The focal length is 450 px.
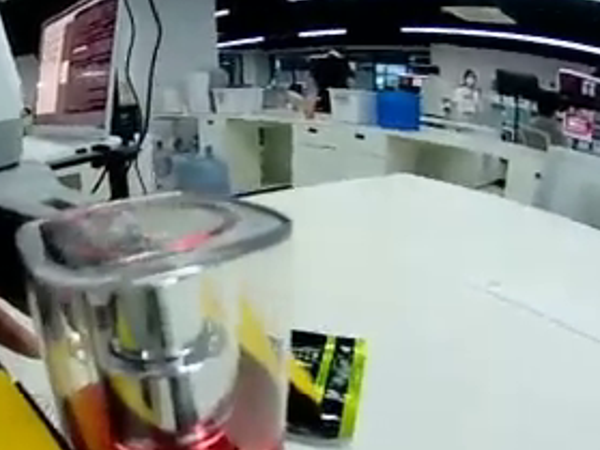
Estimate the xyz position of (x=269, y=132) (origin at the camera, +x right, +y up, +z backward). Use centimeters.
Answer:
(-23.7, 81.8, -395.0)

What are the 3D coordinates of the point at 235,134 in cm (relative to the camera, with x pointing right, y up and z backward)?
(-51.0, 76.4, -373.6)

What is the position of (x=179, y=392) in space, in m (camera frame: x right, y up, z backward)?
(-0.017, -0.025, -0.062)

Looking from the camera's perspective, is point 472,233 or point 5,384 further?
point 472,233

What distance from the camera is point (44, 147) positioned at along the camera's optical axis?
580 mm

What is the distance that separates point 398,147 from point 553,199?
1758mm

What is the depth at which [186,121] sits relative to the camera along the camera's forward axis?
3982 mm

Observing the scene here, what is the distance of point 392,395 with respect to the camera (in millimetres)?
286

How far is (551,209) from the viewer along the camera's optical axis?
104.5 centimetres

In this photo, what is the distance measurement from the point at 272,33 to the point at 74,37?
18.684ft

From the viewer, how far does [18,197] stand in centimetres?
12.2

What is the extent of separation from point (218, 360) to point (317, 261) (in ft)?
1.494

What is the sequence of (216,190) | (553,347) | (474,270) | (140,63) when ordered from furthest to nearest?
(140,63)
(216,190)
(474,270)
(553,347)

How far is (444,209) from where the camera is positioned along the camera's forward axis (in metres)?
0.813

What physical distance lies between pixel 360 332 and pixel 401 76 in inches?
228.13

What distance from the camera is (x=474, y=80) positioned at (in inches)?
204.65

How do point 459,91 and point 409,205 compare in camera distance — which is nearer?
point 409,205

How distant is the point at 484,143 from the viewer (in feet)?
8.589

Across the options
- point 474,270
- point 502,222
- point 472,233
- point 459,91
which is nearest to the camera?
point 474,270

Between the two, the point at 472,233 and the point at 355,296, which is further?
the point at 472,233

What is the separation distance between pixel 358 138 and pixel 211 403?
2801 mm

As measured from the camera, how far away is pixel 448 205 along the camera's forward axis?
2.794 feet

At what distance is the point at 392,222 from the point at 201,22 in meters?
4.689
